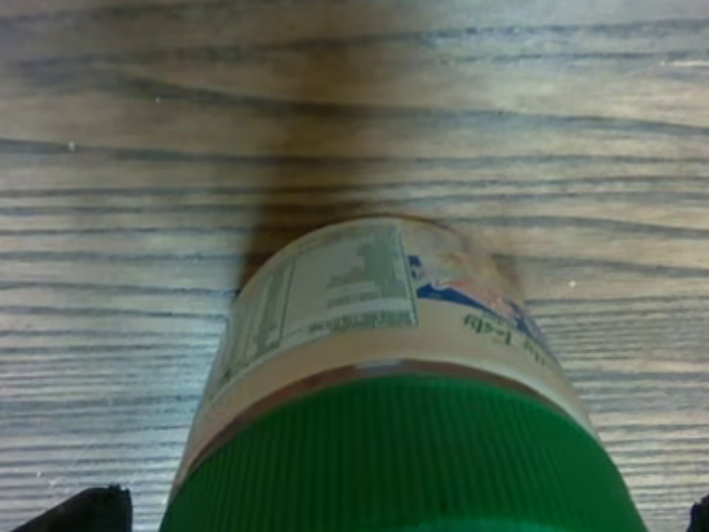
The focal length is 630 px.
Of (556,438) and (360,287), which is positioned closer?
(556,438)

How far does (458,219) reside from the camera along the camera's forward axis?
13.2cm

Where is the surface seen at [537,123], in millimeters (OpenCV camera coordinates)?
(37, -29, 125)

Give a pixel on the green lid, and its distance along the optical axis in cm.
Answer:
(408, 531), 6.1 cm

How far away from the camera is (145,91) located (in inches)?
4.78

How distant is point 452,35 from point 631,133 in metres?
0.04

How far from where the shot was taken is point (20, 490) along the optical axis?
15.8 centimetres

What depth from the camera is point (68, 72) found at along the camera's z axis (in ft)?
0.39

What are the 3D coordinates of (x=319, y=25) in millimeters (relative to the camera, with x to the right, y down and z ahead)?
(-6, -44, 117)

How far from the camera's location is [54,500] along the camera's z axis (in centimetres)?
16.0

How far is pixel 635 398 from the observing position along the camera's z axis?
0.15m

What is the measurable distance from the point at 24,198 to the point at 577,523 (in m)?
0.12

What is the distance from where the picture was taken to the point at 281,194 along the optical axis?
130 mm

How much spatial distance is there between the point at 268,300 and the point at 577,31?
0.255ft

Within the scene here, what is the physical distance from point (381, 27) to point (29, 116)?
2.66 inches

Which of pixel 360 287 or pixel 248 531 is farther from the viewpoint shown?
pixel 360 287

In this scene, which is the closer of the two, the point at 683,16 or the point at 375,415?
the point at 375,415

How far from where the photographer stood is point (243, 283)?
0.14 metres
